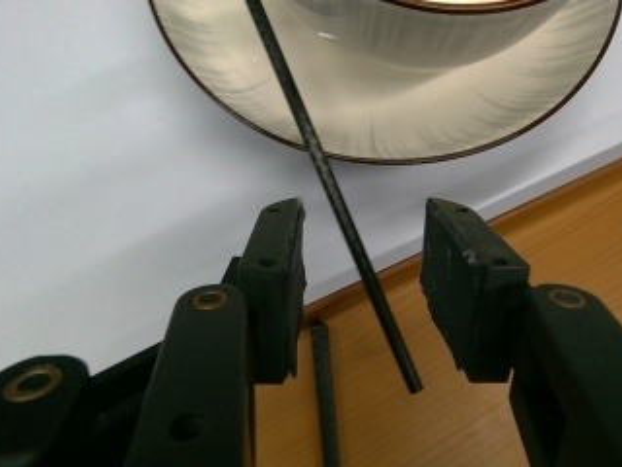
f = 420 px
Find a chopstick and give the pixel.

column 337, row 199

